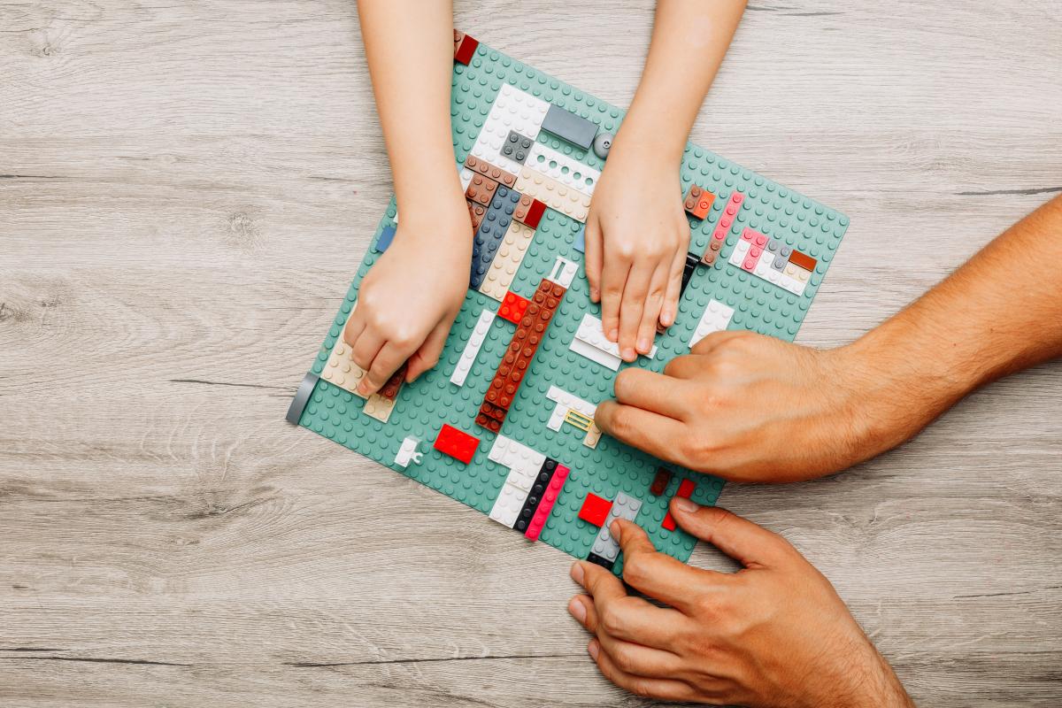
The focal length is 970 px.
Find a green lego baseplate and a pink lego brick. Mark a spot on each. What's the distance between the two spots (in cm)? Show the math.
Green lego baseplate: at (564, 324), depth: about 57.8 cm
Pink lego brick: at (547, 502), depth: about 57.4 cm
Gap across the image: about 10.6 cm
Depth gap = 57.8 - 57.4 = 0.4 cm
Total distance = sqrt(gap across the image^2 + depth gap^2) = sqrt(10.6^2 + 0.4^2) = 10.6 cm
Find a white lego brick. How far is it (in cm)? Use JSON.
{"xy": [600, 341], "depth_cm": 57.6}
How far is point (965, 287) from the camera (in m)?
0.558
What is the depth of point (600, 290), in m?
0.574
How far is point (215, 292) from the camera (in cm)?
57.9
